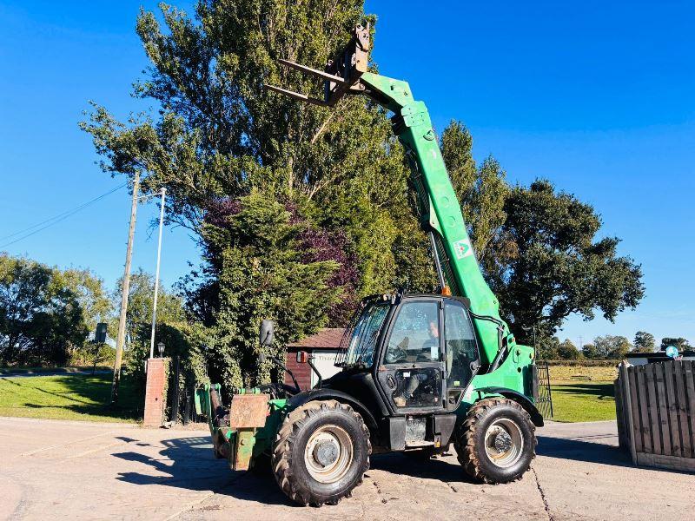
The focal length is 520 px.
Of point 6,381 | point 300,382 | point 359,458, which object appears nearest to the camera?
point 359,458

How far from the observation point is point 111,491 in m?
6.76

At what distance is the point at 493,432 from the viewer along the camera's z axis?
7.11m

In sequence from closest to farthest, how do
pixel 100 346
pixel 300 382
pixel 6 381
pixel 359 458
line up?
1. pixel 359 458
2. pixel 300 382
3. pixel 6 381
4. pixel 100 346

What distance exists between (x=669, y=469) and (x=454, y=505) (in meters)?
4.20

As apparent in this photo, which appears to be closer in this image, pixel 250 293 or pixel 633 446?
pixel 633 446

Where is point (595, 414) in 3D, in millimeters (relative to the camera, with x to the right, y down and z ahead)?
(8307, 5164, 17469)

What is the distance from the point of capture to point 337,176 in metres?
22.2

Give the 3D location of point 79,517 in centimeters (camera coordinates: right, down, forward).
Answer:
(-288, 276, 560)

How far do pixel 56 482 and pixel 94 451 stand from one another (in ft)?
9.37

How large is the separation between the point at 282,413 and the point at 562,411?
1526cm

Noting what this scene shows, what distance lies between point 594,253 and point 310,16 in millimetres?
30583

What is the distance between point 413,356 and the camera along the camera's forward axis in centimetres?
684

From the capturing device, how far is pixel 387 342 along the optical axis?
6734 mm

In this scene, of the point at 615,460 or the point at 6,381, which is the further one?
the point at 6,381

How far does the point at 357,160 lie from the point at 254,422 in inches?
689

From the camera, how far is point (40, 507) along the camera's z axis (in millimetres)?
5996

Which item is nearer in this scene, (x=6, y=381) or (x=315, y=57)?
(x=315, y=57)

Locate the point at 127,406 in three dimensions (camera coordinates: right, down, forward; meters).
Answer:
(-8.07, 5.37, 19.12)

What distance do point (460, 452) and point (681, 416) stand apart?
3.64 m

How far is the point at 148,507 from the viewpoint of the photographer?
19.5 ft

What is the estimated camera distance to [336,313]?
20.2m

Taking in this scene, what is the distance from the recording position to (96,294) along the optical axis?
58.8 m
